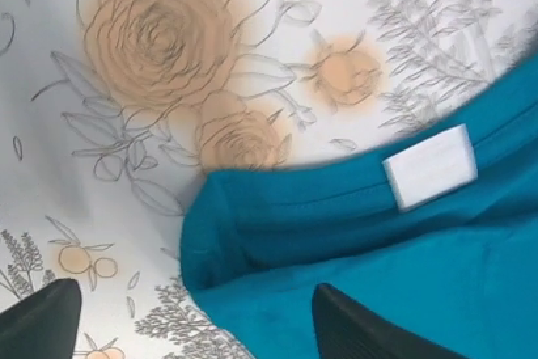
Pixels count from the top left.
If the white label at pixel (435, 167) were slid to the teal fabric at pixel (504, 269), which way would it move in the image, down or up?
down
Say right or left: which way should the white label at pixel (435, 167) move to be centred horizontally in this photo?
left
